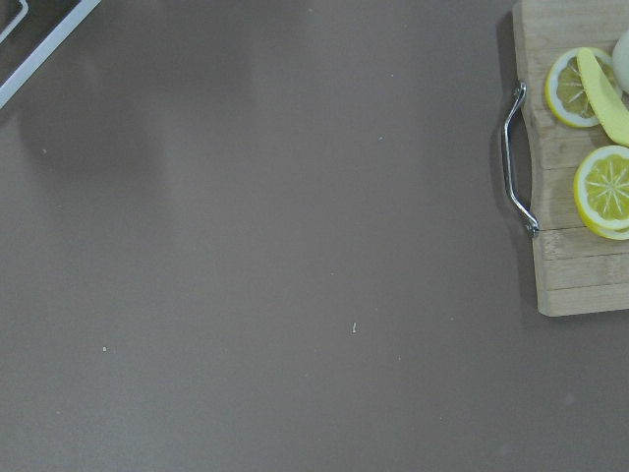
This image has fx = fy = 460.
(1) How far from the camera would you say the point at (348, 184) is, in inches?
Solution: 13.7
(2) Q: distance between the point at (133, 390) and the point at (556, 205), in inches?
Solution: 13.6
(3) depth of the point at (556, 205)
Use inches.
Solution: 13.3
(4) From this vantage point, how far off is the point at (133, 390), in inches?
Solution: 13.5
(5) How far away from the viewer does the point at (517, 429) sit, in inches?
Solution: 14.1
